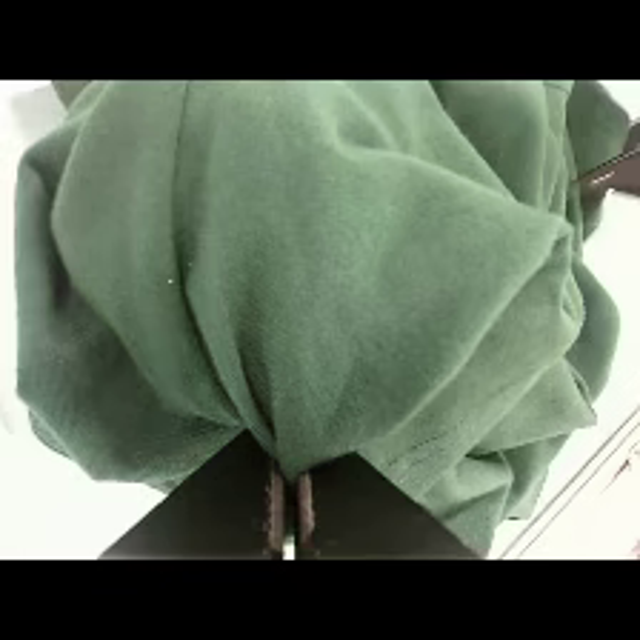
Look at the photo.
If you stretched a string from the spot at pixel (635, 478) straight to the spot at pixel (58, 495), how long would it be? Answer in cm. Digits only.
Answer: 43.3
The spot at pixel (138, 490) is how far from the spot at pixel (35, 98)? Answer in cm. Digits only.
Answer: 13.3
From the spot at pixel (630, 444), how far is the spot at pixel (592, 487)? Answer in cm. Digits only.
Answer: 4.7
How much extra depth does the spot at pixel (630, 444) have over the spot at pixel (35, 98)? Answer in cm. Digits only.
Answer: 28.6
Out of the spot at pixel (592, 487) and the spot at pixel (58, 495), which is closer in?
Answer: spot at pixel (58, 495)
